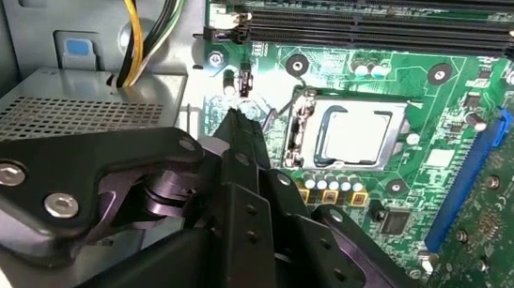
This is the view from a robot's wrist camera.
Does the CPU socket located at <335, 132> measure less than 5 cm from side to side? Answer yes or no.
no

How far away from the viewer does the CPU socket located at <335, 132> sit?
roughly 21.1 cm

